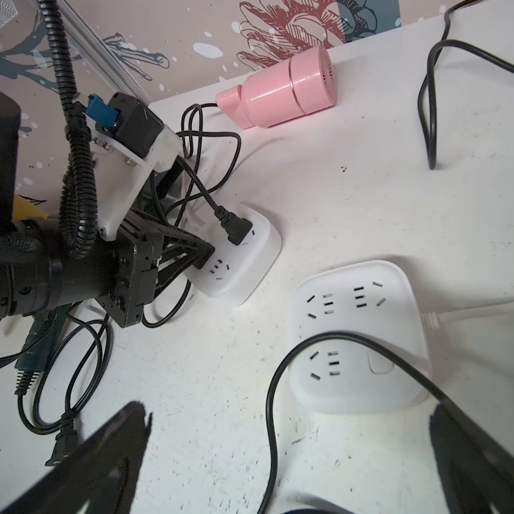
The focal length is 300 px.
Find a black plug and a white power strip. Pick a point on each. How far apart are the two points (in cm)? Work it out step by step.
Black plug: at (237, 225), depth ≈ 30.3 cm
White power strip: at (356, 298), depth ≈ 22.2 cm
Gap across the image ≈ 11.9 cm
Depth gap = 30.3 - 22.2 = 8.1 cm
Total distance = √(gap across the image² + depth gap²) = √(11.9² + 8.1²) = 14.4 cm
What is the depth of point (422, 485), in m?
0.178
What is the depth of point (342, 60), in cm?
44.2
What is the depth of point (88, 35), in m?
0.643
